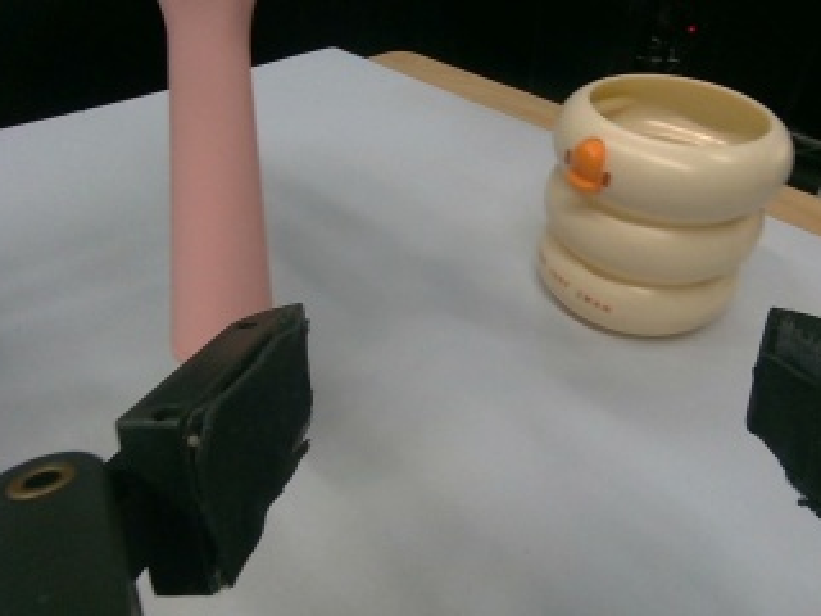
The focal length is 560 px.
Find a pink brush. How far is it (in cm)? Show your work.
Location: (219, 227)
Endpoints: (172, 179), (259, 176)
Span in the image = √((259 − 172)² + (179 − 176)²) = 87 px
Actual span ≈ 2.3 cm
Distance from the camera = focal length × actual span / span in the image = 560 × 2.3 / 87 = 14.8 cm
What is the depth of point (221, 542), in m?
0.07
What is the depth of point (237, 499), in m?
0.07
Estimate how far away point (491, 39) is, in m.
1.31
